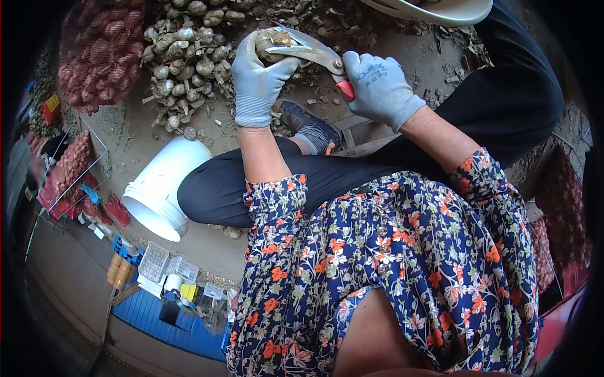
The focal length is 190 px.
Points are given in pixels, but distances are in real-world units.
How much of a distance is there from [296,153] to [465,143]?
0.38 m

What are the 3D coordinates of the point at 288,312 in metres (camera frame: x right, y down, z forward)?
(-0.014, 0.120, 0.172)

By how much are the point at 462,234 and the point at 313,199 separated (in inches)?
10.40

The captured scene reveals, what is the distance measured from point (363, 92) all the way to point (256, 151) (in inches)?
6.82

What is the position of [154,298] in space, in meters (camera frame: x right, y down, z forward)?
(-5.347, 3.748, 4.681)

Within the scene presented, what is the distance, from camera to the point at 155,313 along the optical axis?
4.68 meters

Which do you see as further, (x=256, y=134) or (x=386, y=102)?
(x=256, y=134)

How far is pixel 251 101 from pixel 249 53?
0.07 metres

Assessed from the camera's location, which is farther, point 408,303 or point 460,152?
point 460,152

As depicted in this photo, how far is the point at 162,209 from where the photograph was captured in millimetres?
518

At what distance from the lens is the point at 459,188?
0.705ft

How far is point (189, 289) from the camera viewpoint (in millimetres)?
4552

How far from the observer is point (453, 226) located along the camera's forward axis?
0.17 m

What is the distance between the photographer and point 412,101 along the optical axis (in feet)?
0.67

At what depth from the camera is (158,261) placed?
235.3 centimetres

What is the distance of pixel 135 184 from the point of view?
1.617 feet

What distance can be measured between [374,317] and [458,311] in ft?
0.28

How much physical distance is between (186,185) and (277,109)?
348mm

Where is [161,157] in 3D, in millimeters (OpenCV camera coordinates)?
(-552, -147, 602)

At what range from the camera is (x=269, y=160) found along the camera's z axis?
0.948 ft

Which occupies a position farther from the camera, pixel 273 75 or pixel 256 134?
pixel 256 134
